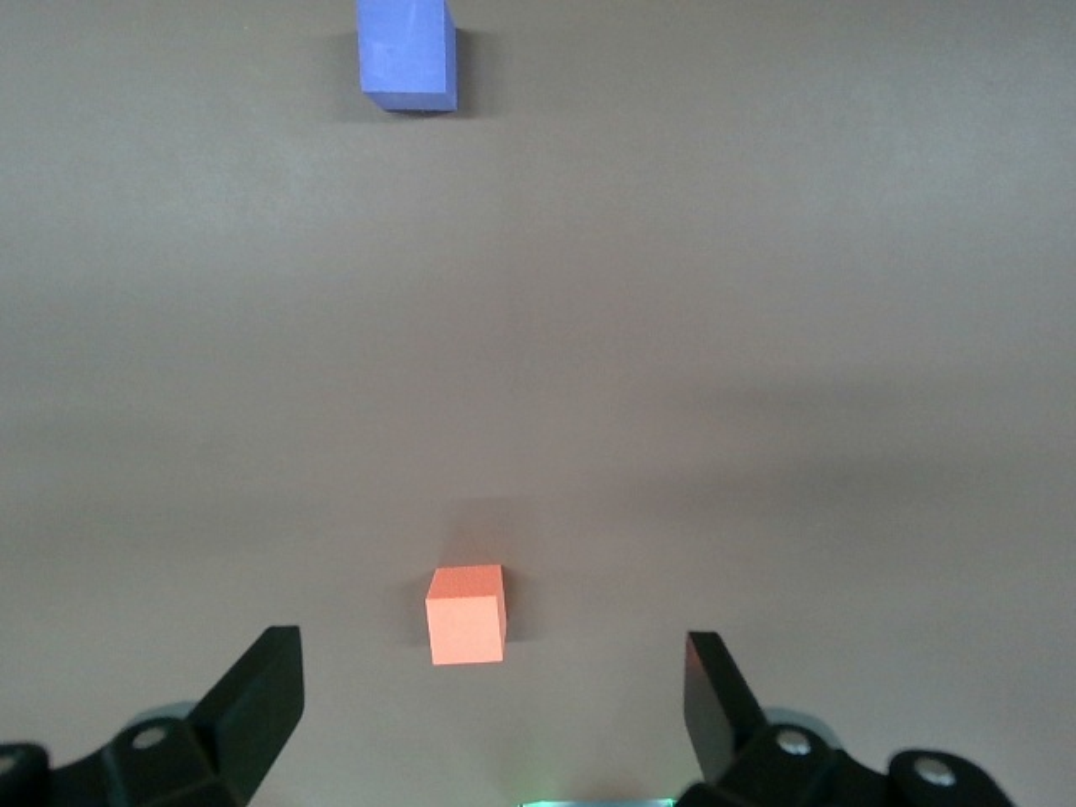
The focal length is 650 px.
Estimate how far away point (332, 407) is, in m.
0.562
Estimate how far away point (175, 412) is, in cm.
56.1
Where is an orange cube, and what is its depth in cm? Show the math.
Position in the image: (468, 614)
Edge pixels: (466, 565), (466, 663)
Size in pixels = 663 − 565 = 98 px
Actual size ≈ 8.3 cm
Depth = focal length × actual size / size in pixels = 650 × 8.3 / 98 = 55.1 cm
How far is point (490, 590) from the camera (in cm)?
55.6
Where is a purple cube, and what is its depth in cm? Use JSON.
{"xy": [406, 52], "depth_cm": 44.0}
